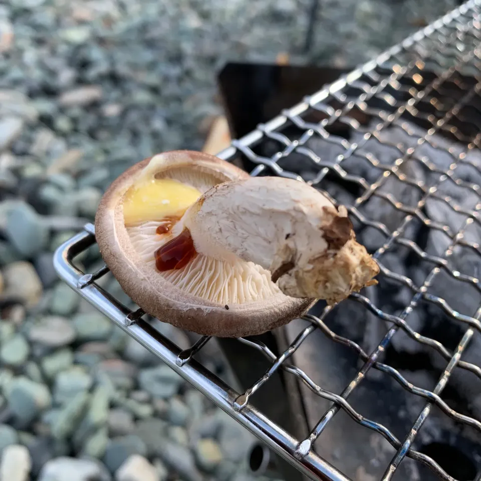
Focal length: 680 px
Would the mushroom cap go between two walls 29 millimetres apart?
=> nope
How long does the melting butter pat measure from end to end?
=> about 22 millimetres
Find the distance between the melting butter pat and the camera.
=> about 192 millimetres
